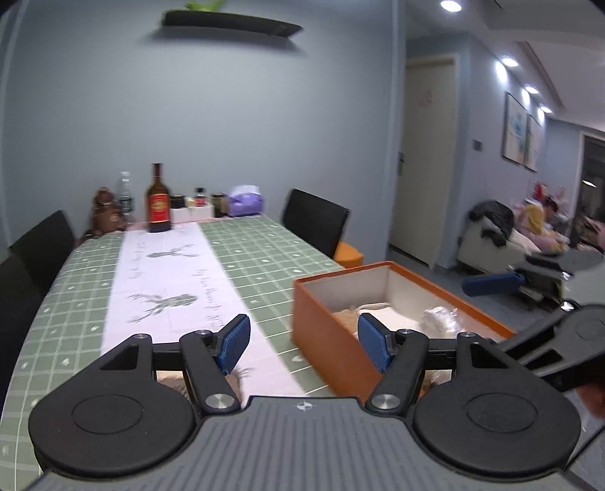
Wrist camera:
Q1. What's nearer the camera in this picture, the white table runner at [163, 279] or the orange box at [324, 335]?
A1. The orange box

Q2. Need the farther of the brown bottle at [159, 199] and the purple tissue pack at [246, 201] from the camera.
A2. The purple tissue pack

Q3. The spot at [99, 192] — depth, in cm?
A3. 84.8 centimeters

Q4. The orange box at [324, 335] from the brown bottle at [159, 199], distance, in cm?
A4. 82.6 centimeters

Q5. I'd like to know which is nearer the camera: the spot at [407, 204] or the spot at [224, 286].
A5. The spot at [224, 286]

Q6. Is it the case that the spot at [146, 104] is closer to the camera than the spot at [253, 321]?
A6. No

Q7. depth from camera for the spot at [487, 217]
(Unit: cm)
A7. 221.0 centimeters

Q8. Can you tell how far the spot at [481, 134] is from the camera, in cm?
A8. 211.7 centimeters

